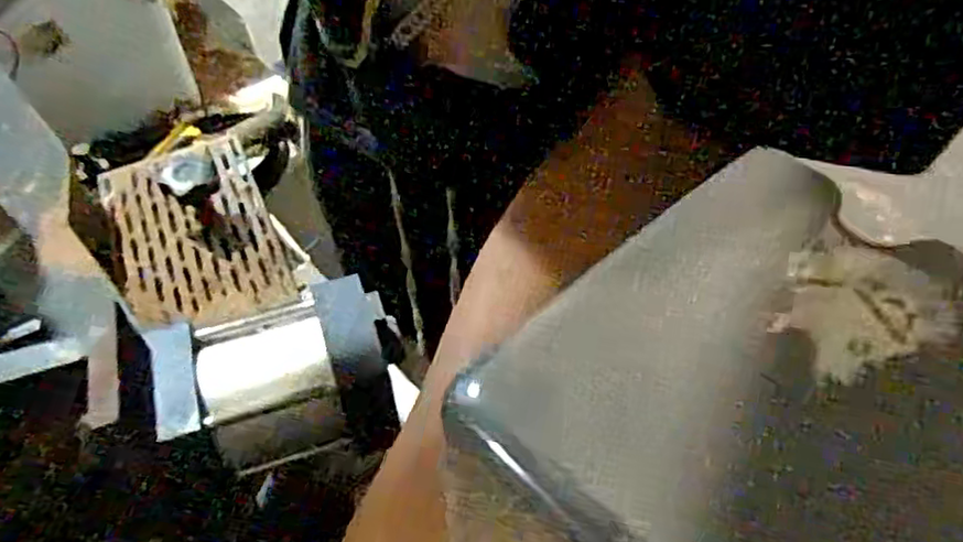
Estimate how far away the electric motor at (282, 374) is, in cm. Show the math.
Endpoints: (204, 413), (381, 344)
Real span ≈ 10.5 cm
Span in the image = √((381 - 204)² + (413 - 344)²) = 190 px
Focal length ≈ 730 px
Depth = focal length · real span / span in the image = 730 · 10.5 / 190 = 40.3 cm
